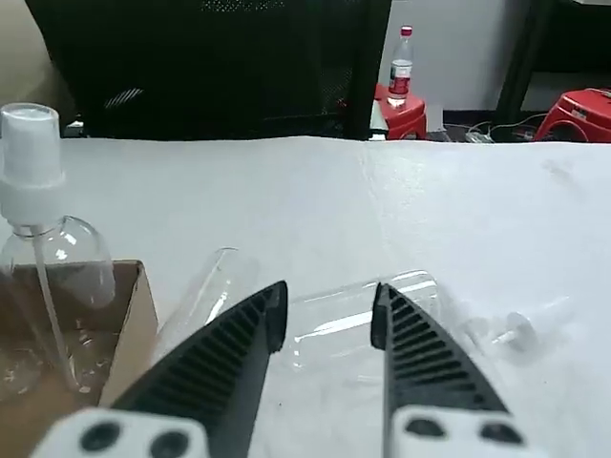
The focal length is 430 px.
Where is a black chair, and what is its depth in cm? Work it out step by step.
Position in the image: (210, 56)
Edge pixels: (57, 70), (378, 70)
Span in the image = 378 - 57 = 321 px
Actual span ~ 41.6 cm
Distance from the camera = focal length * actual span / span in the image = 430 * 41.6 / 321 = 55.7 cm
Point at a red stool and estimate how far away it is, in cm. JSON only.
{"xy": [410, 102], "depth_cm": 127.2}
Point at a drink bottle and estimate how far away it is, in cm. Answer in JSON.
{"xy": [402, 63], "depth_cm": 116.9}
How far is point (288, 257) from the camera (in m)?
0.310
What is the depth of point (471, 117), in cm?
190.0
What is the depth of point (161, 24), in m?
0.502
